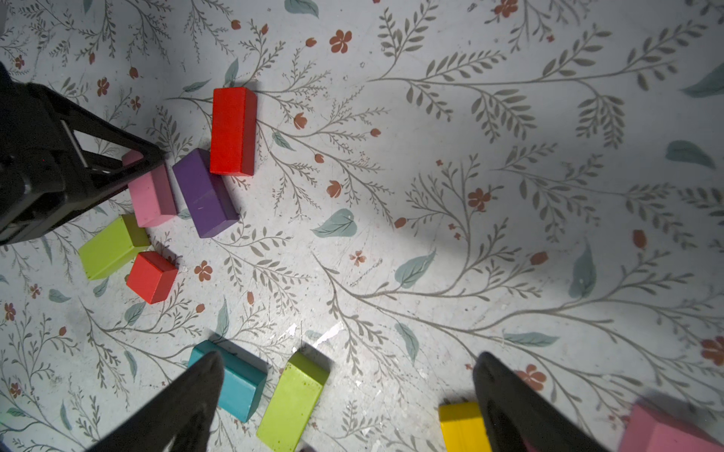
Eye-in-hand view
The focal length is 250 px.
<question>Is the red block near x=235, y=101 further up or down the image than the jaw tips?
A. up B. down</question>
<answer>A</answer>
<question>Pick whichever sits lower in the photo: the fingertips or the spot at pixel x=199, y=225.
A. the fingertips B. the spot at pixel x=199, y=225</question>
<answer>A</answer>
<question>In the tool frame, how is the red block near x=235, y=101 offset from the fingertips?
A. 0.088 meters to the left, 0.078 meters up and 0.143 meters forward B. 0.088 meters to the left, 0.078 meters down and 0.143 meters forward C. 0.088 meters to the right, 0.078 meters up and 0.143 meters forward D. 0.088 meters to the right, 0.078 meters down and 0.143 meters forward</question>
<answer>A</answer>
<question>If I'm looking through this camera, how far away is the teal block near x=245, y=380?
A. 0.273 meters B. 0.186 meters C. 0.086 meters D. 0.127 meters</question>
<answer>B</answer>
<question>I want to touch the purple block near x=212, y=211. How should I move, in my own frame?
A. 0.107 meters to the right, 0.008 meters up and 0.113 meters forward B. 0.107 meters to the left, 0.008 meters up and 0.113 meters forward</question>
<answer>B</answer>
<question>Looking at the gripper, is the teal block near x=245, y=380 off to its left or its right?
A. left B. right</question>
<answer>A</answer>
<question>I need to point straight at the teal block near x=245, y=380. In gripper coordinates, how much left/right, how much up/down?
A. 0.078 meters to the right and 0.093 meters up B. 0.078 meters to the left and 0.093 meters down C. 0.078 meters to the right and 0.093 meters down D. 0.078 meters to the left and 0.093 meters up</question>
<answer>B</answer>
